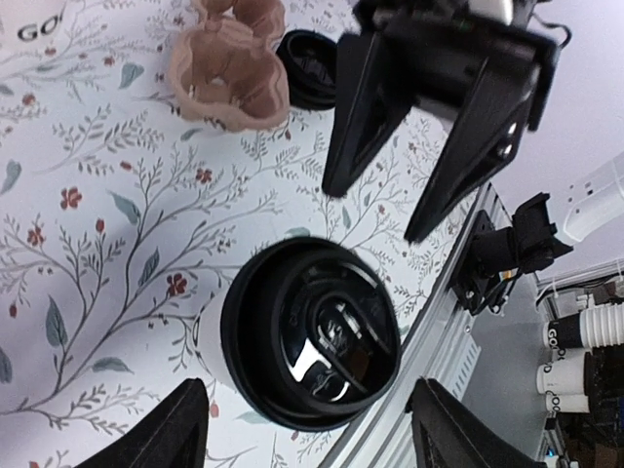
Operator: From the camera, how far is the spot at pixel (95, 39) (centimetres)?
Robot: 22.0 centimetres
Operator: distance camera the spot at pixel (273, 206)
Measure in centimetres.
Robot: 28.0 centimetres
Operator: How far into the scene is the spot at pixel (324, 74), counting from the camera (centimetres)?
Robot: 32.7 centimetres
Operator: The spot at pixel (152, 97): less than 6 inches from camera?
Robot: no
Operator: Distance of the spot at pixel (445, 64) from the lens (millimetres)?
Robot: 127 millimetres
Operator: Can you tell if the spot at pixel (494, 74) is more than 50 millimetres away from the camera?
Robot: yes
